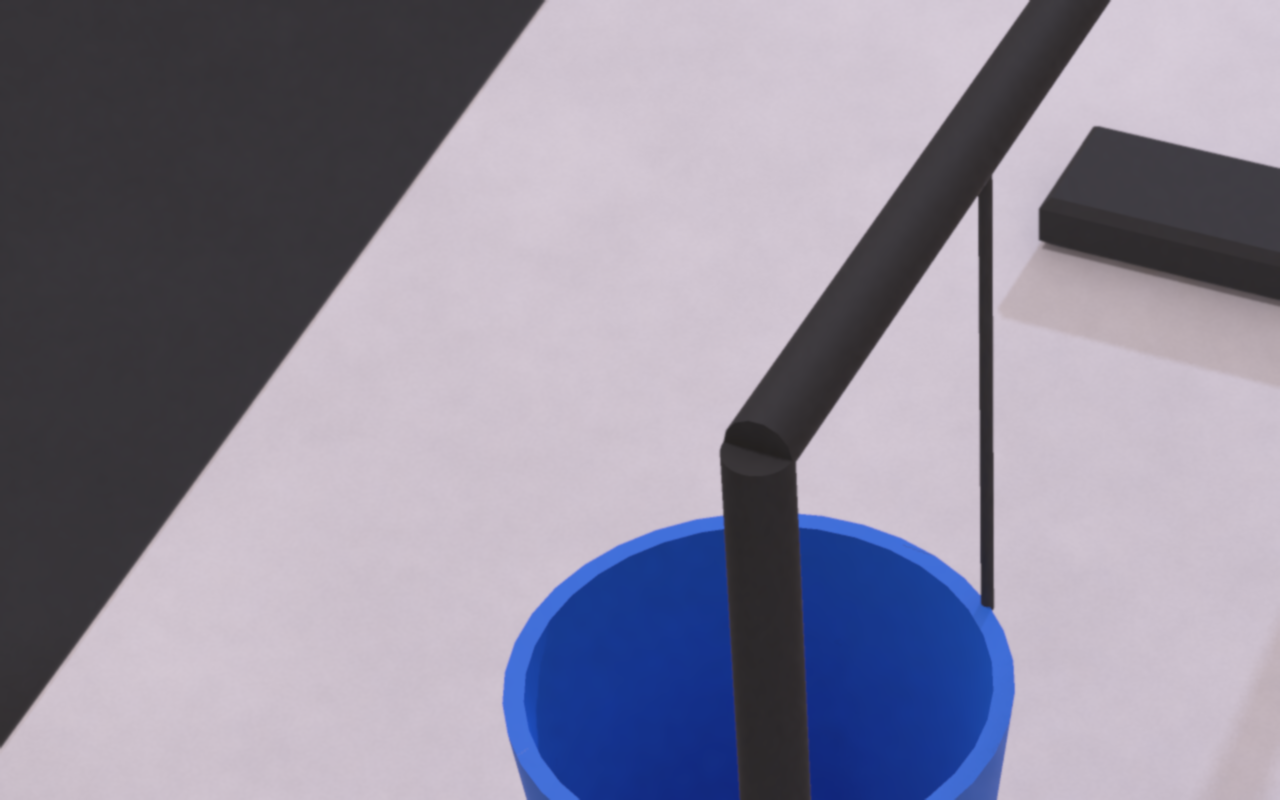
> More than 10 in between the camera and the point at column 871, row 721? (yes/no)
yes
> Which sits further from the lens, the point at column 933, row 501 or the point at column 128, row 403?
point at column 128, row 403
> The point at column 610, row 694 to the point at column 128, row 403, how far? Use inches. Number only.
53.2
